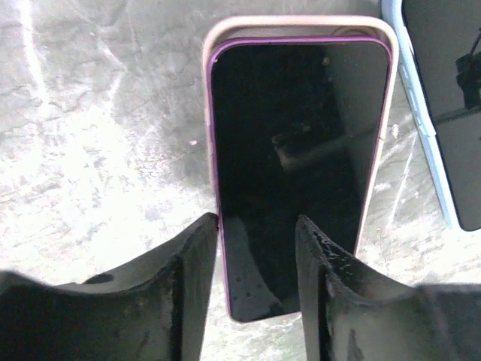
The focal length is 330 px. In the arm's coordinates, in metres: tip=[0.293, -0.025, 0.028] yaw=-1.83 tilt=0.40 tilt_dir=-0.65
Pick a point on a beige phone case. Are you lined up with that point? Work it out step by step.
Beige phone case: pixel (273, 25)
Spot straight below the gripper: (256, 220)
Gap right in the image ≈ 0.008 m
Gap up in the image ≈ 0.081 m
Image right, in the arm's axes = (cos(yaw), sin(yaw)) = (cos(-1.83), sin(-1.83)) = (-0.256, -0.967)
Image up, in the arm's axes = (-sin(yaw), cos(yaw)) = (0.967, -0.256)
Move = gap right × image right + gap up × image up = 0.008 × (-0.256, -0.967) + 0.081 × (0.967, -0.256) = (0.076, -0.028) m
New position = tip + move = (0.293, -0.025) + (0.076, -0.028) = (0.369, -0.053) m
Length of the move = √(0.076² + (-0.028)²) = 0.081 m
Lined up (within 0.02 m)? 0.081 ≥ 0.02, so no
